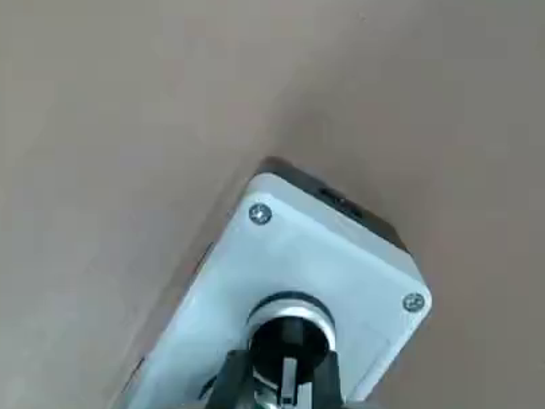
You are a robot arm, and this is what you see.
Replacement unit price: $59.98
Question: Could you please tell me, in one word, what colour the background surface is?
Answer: Beige

Question: Can you estimate how far the spot at pixel (23, 183) is from the black button at (283, 324)? (in millimeters) Just the number.
Answer: 139

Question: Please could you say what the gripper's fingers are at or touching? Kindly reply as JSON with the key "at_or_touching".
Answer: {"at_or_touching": "round black part with a silver ring"}

Question: Camera distance of the black button at (283, 324)? (in millimeters) Just the number.
Answer: 158

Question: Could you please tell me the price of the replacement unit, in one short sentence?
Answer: The replacement unit costs $59.98.

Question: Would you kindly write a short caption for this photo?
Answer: Gripper at a white control box

Question: distance the spot at pixel (272, 261) and the spot at pixel (425, 293)
(in millimeters) Just the number.
Answer: 50

Question: Depth check: is the spot at pixel (400, 256) in front of the spot at pixel (372, 51) from the camera's point of view? (Y/N)
Answer: Y

